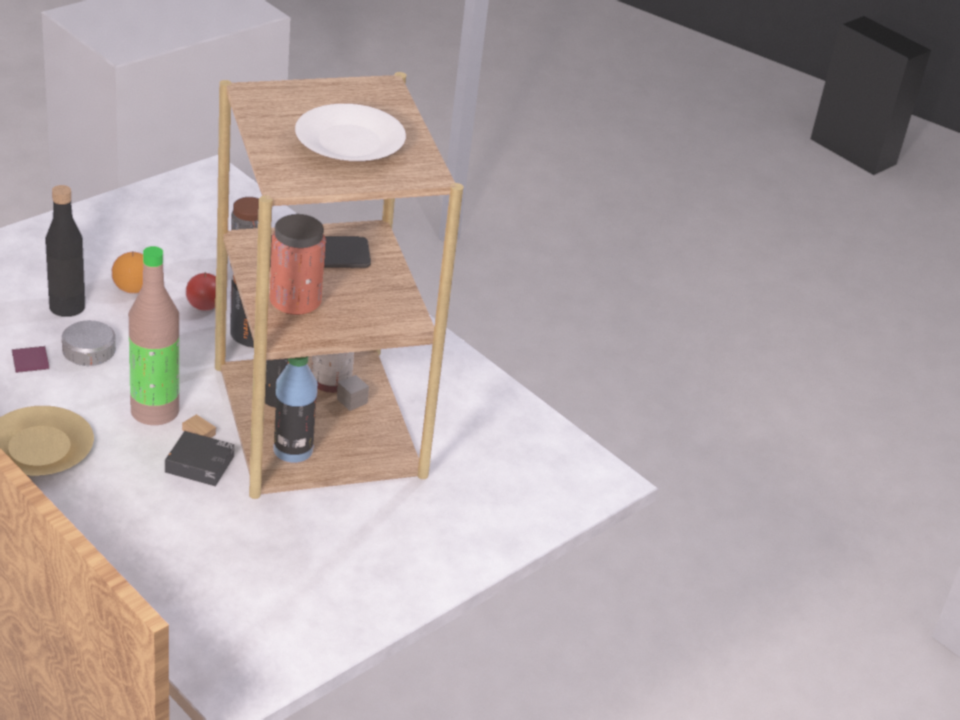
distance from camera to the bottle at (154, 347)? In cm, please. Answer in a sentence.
It's roughly 254 centimeters from the lens.
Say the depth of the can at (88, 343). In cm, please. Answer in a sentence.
The can at (88, 343) sits about 272 centimeters away.
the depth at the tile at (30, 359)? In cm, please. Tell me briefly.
271 centimeters or so.
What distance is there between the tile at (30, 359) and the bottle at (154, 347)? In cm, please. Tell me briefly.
29 centimeters
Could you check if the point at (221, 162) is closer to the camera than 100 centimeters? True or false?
false
